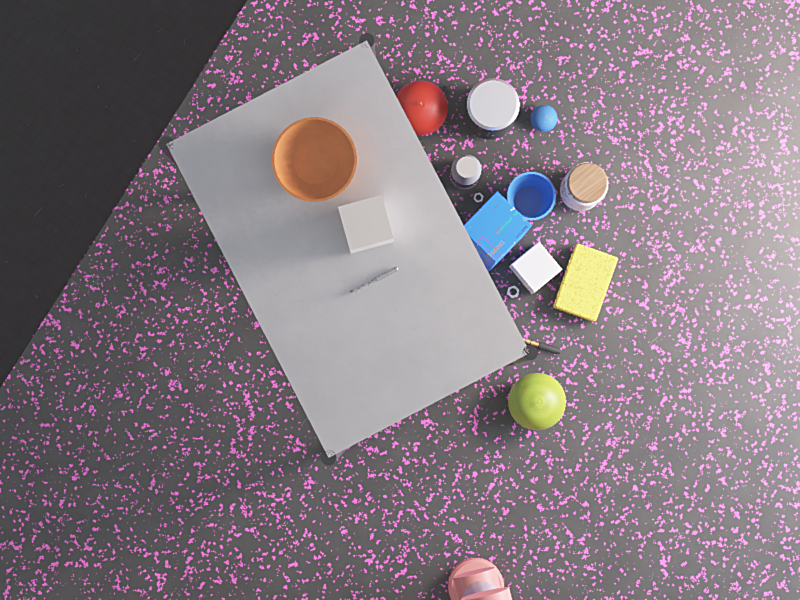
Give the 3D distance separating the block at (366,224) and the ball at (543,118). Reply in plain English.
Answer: Estimated: 2.3 ft.
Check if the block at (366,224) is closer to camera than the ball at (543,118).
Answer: Yes.
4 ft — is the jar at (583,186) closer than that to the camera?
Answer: No.
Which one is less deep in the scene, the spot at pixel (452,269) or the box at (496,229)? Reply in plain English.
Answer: The spot at pixel (452,269) is nearer.
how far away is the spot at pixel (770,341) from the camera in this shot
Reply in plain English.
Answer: Somewhere near 9.4 ft.
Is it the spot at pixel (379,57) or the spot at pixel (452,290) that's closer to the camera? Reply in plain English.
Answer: The closer one is the spot at pixel (452,290).
